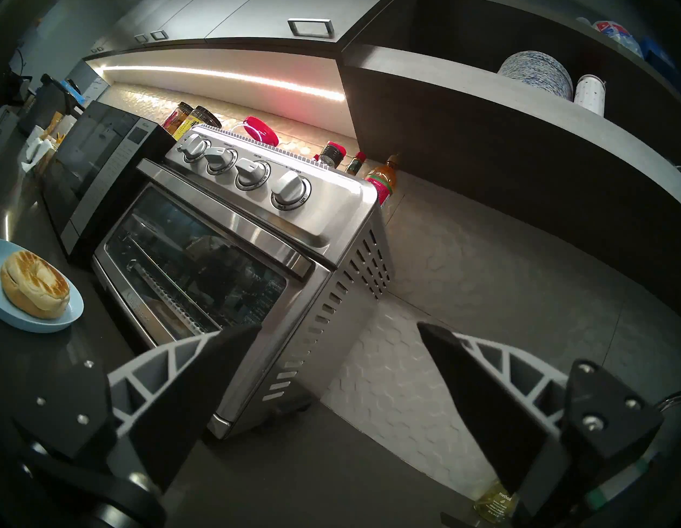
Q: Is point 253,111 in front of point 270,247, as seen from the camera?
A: no
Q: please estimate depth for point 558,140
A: Depth: 36.4 cm.
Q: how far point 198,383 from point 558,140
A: About 54.7 cm, straight-line.
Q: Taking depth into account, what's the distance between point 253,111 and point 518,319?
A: Around 109.3 cm.
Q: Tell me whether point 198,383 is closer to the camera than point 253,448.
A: yes
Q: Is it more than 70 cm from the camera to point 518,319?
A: no
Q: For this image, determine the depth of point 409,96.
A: Somewhere near 47.2 cm.
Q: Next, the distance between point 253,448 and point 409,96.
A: The distance is about 62.8 cm.
